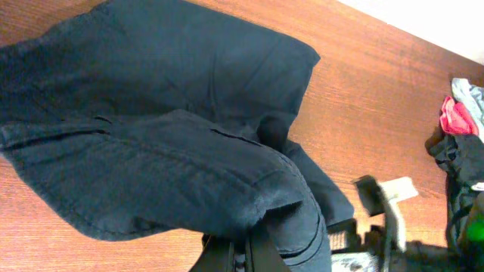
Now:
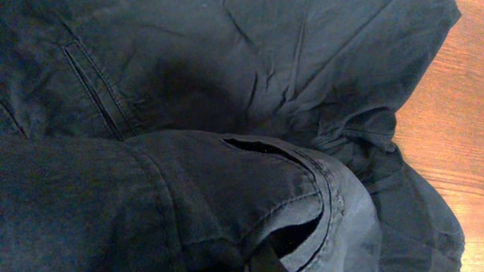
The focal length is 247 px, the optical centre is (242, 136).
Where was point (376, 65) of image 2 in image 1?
[285, 99]
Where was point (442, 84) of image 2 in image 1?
[335, 113]
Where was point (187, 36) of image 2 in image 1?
[148, 79]
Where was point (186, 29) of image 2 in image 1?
[147, 75]
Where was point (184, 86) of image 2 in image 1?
[145, 113]
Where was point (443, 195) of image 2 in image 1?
[347, 193]
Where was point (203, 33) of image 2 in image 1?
[160, 77]
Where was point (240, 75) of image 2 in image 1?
[187, 106]
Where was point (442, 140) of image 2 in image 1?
[340, 152]
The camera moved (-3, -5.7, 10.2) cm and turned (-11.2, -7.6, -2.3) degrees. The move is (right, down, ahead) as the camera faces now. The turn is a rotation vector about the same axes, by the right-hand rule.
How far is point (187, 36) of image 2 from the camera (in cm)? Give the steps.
Same point in image 1: (148, 79)
Lens distortion: small
With the camera's turn undone = (148, 79) rotated by (11.2, 7.6, 2.3) degrees = (182, 25)
Shift in y = 25 − 36 = -11 px
Pixels from centre = 25 − 136 = -111 px
Depth = (focal length × move down − pixels from centre × move ahead) / shift = (247 × (-5.7) − (-111) × 10.2) / (-11) = (-1407.9 − (-1132.2)) / (-11) = -275.7 / (-11) = 25.1 cm
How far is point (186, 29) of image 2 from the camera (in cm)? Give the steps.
Same point in image 1: (147, 75)
Lens distortion: small
With the camera's turn undone = (147, 75) rotated by (11.2, 7.6, 2.3) degrees = (181, 21)
Shift in y = 21 − 29 = -8 px, too small to triangulate
Estimated depth ≈ 24.7 cm
